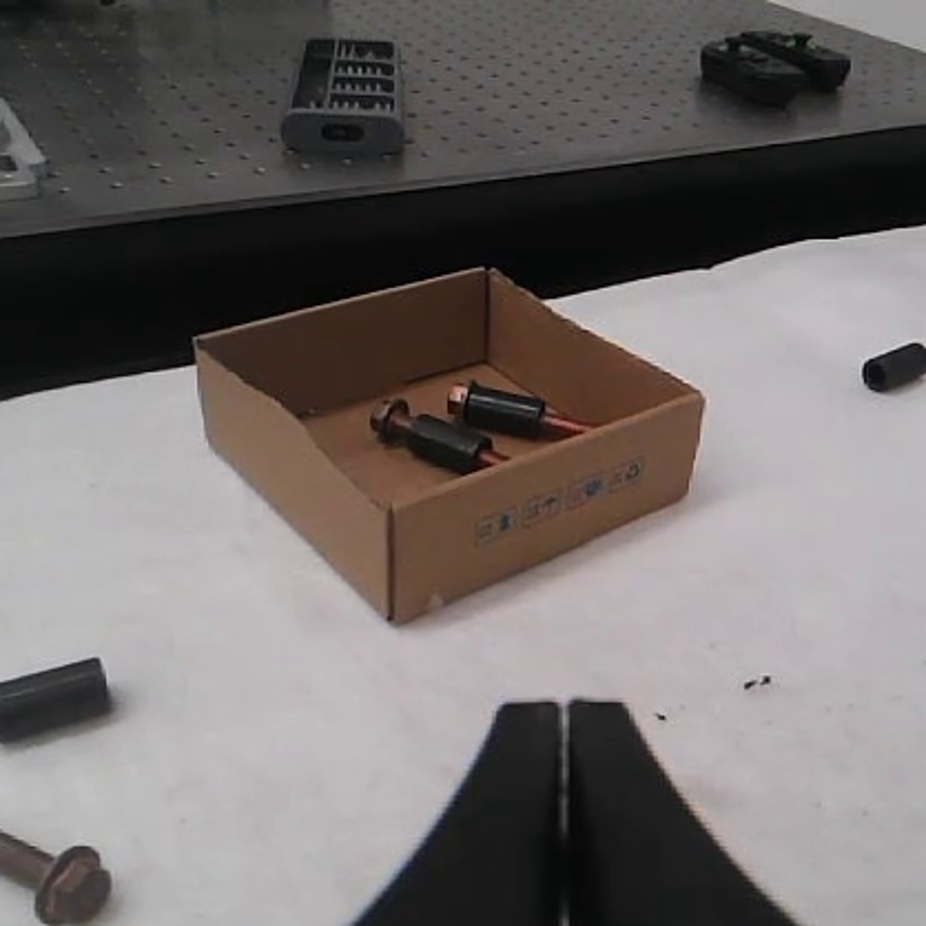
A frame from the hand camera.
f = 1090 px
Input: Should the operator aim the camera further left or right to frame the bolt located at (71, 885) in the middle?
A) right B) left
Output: B) left
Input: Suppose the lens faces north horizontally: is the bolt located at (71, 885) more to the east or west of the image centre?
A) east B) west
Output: B) west
